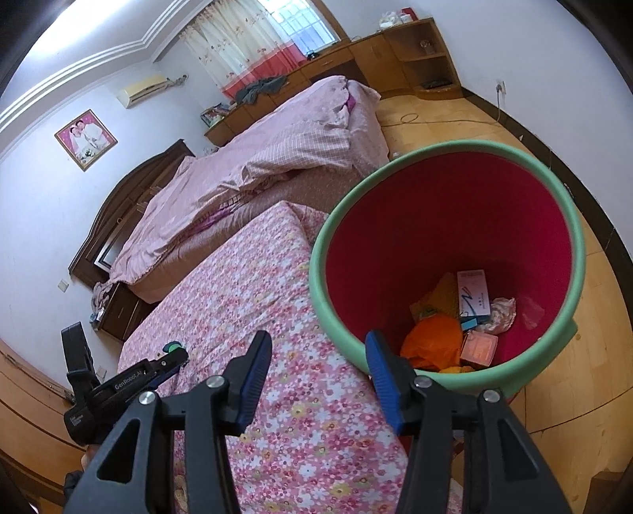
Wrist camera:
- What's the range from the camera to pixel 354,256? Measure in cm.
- From where the picture was taken, pixel 354,256 is about 26 cm away.
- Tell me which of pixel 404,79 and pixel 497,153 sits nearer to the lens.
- Of pixel 404,79 and pixel 497,153, nearest the camera position is pixel 497,153.
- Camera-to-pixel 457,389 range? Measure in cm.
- The camera is separated from pixel 457,389 by 11 cm.
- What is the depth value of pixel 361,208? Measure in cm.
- From the viewpoint of this photo, pixel 361,208 is 26 cm away.
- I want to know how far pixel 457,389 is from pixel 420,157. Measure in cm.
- Pixel 420,157 lies at a distance from pixel 457,389 of about 23 cm.
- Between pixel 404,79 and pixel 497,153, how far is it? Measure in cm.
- The direct distance between pixel 497,153 and pixel 404,79 works out to 264 cm.
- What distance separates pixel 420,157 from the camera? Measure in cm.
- The scene depth at pixel 420,157 is 23 cm.
